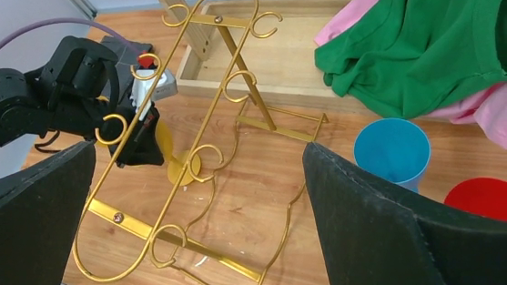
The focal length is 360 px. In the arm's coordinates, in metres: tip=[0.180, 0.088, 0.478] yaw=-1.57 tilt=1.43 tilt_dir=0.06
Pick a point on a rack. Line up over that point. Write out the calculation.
Rack: pixel (149, 233)
Going straight down, the gripper lands at: (327, 275)
Error right in the image ≈ -0.107 m
Error up in the image ≈ 0.003 m
Image right, in the arm's axes = (cos(yaw), sin(yaw)) = (cos(-1.57), sin(-1.57)) = (0.001, -1.000)
Image up, in the arm's axes = (-sin(yaw), cos(yaw)) = (1.000, 0.001)
Move = error right × image right + error up × image up = -0.107 × (0.001, -1.000) + 0.003 × (1.000, 0.001) = (0.003, 0.107) m
Goal = tip + move = (0.180, 0.088) + (0.003, 0.107) = (0.183, 0.195) m
Distance to move = √(0.003² + 0.107²) = 0.107 m
Lined up before the move (within 0.02 m)? 0.107 ≥ 0.02, so no
